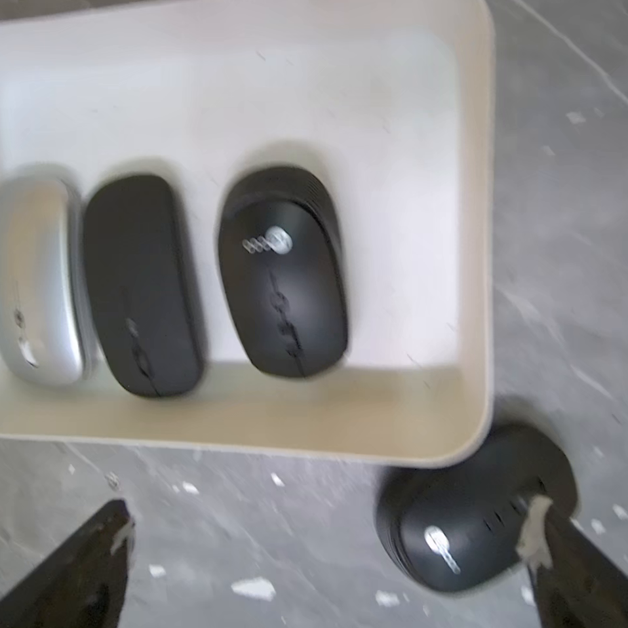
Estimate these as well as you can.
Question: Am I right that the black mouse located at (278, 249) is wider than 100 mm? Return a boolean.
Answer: false

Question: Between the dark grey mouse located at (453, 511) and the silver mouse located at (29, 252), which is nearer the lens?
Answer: the dark grey mouse

